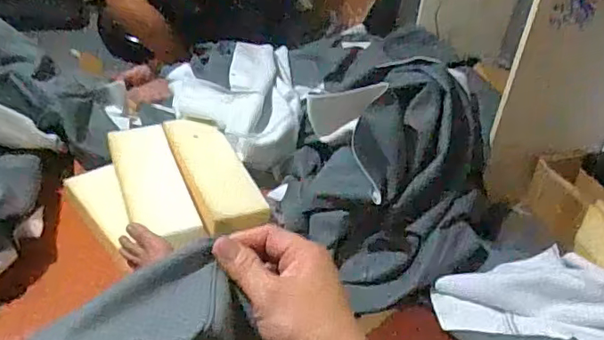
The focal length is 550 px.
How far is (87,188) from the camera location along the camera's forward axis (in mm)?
1135

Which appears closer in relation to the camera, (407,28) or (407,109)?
(407,109)

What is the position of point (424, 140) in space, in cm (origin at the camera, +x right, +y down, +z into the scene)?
(23.7, -5.8, 105.9)

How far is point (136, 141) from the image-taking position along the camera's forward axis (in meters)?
1.172

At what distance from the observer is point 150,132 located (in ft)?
3.941

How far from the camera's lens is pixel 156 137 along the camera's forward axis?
118.8cm

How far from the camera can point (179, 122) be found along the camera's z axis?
1.233 meters

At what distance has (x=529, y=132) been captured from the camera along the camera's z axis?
1.167 metres

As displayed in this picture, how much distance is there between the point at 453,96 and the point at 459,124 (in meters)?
0.059

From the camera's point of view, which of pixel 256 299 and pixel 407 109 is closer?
pixel 256 299

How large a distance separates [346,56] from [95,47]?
0.825m

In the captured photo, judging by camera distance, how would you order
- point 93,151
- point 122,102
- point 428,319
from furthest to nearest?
point 122,102 → point 93,151 → point 428,319

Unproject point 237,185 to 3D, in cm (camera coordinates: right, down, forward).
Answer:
(-12.9, 3.1, 109.0)

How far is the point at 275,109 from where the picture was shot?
3.943 ft

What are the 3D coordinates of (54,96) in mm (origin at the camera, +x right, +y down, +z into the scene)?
(-543, -162, 1203)

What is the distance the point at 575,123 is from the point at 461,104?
248 mm

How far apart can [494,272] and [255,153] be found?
54.3cm

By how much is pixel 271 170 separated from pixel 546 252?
57.3 cm

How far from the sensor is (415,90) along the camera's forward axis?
1041 mm

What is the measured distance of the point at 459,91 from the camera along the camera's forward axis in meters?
1.154

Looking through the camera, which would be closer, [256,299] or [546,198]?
[256,299]

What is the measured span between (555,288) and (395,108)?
410 millimetres

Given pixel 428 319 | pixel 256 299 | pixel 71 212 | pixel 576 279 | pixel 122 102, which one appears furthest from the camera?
pixel 122 102
